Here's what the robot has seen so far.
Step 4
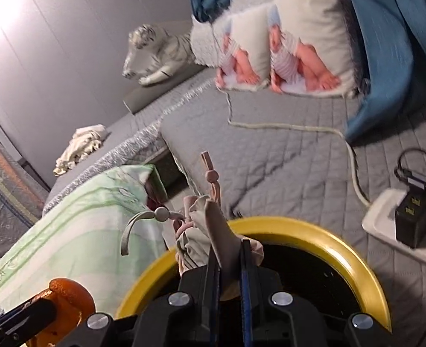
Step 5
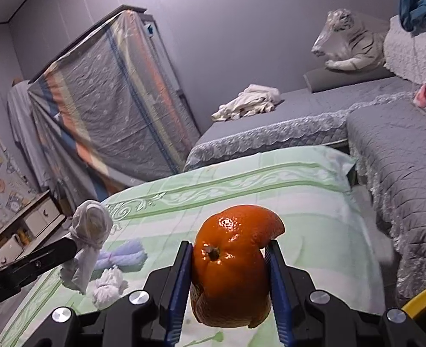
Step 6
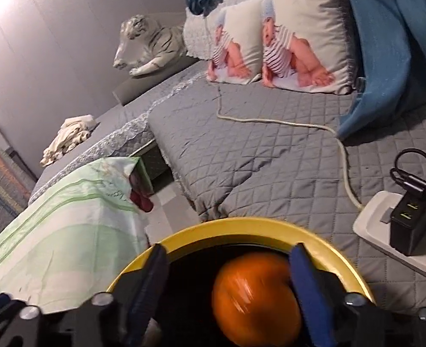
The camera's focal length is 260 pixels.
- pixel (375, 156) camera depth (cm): 38.4
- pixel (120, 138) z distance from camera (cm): 136.8
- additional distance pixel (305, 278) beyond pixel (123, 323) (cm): 2.4
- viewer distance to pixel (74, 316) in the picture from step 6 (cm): 6.8
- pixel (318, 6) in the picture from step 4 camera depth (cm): 58.4
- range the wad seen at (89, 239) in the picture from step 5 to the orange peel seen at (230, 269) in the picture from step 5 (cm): 14.8
